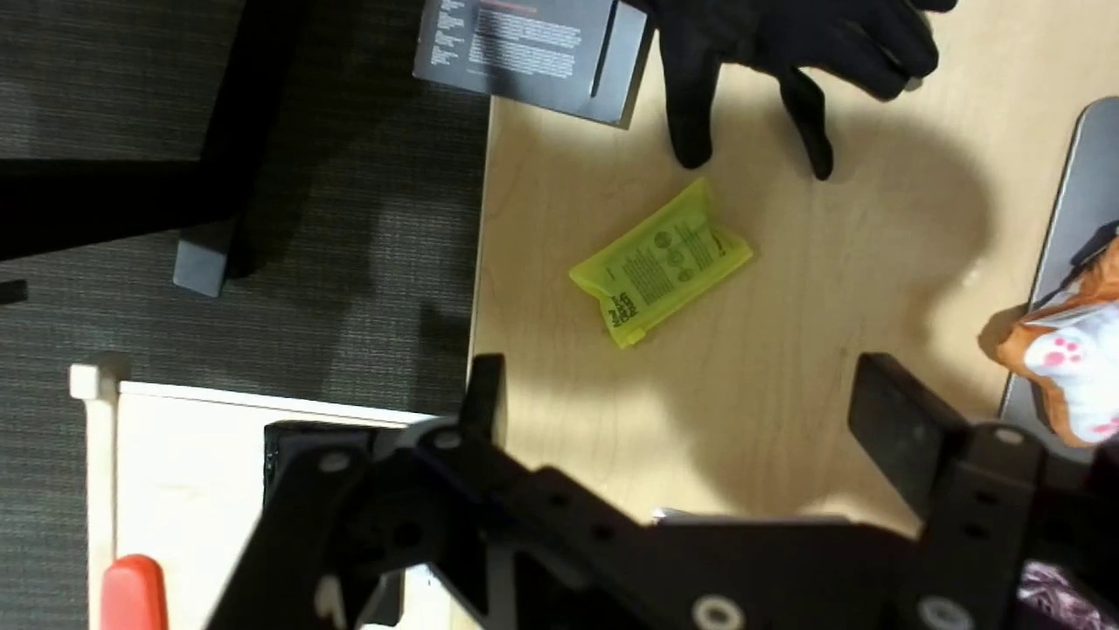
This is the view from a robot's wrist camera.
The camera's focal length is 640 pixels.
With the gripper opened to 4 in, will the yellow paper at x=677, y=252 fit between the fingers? yes
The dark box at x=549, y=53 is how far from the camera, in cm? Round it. 36 cm
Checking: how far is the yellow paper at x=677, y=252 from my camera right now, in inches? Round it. 15 in
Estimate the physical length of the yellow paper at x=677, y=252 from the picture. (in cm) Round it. 9 cm
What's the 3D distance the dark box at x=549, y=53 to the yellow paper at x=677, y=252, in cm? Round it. 14 cm
